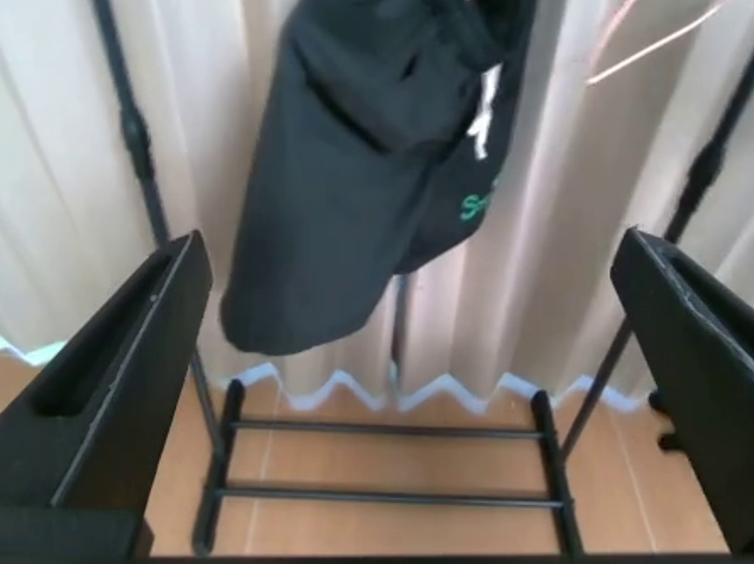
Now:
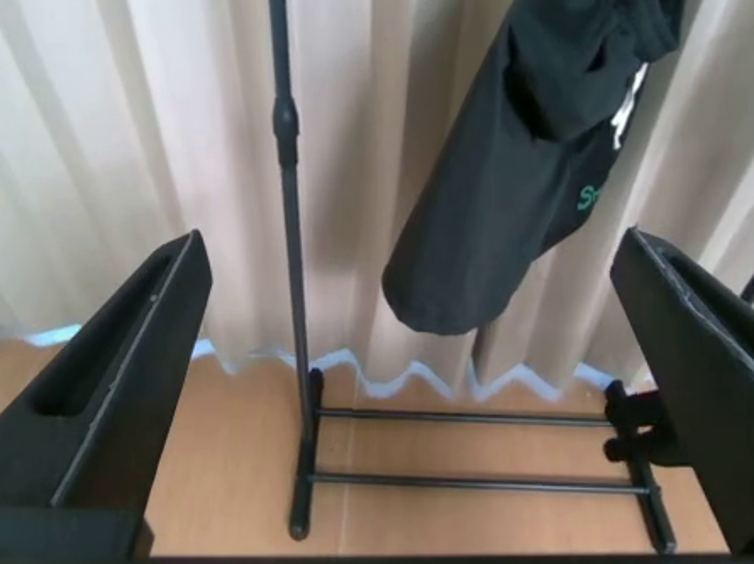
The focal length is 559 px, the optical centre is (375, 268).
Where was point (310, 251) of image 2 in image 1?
[216, 261]
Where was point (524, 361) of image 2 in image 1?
[448, 371]
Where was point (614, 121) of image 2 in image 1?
[471, 131]
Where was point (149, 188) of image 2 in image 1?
[47, 198]
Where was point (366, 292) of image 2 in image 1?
hidden
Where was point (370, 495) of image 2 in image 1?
[281, 509]
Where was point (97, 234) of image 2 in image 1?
[2, 245]
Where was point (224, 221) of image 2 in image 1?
[122, 231]
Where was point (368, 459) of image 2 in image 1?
[282, 473]
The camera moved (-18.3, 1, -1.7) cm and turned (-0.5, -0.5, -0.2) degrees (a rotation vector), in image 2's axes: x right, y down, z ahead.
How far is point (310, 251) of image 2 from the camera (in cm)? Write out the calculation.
Same point in image 1: (216, 261)
Lens distortion: small
Corrected for the turn = (216, 261) rotated by (0.5, 0.5, 0.2) degrees = (221, 256)
Shift in x = 221 - 310 = -89 px
Pixels from centre = 221 - 375 = -154 px
Depth = (focal length * move right - pixels from centre * move ahead) / shift = (559 * (-18.3) - (-154) * (-1.7)) / (-89) = (-10229.7 - 261.8) / (-89) = -10491.5 / (-89) = 117.9 cm
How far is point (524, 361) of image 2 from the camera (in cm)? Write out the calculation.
Same point in image 1: (448, 371)
Lens distortion: small
Corrected for the turn = (448, 371) rotated by (0.5, 0.5, 0.2) degrees = (452, 366)
Shift in x = 452 - 524 = -72 px
Pixels from centre = 452 - 375 = 77 px
Depth = (focal length * move right - pixels from centre * move ahead) / shift = (559 * (-18.3) - 77 * (-1.7)) / (-72) = (-10229.7 - (-130.9)) / (-72) = -10098.8 / (-72) = 140.3 cm
